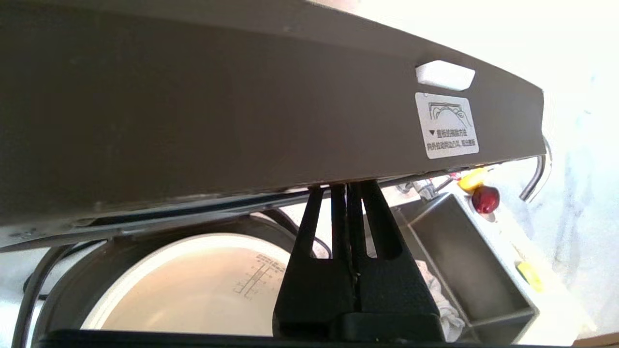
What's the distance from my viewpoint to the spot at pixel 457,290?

The camera is 39.6 in from the spot at pixel 457,290.

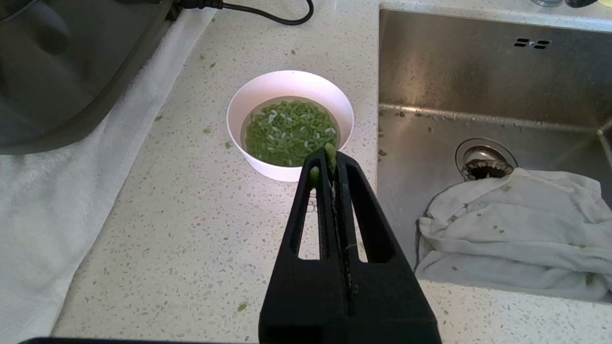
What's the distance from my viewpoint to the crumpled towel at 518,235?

The camera is 19.4 in from the crumpled towel at 518,235.

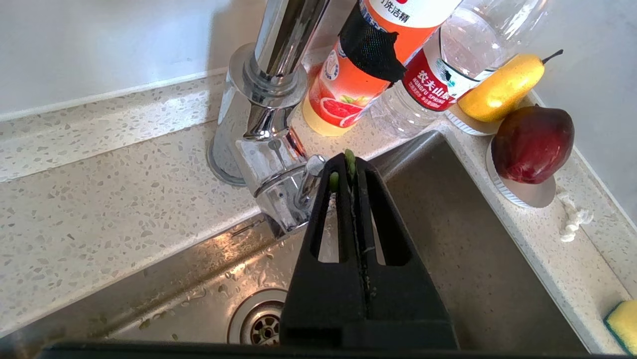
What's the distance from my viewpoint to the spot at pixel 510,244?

The camera is 15.5 in from the spot at pixel 510,244.

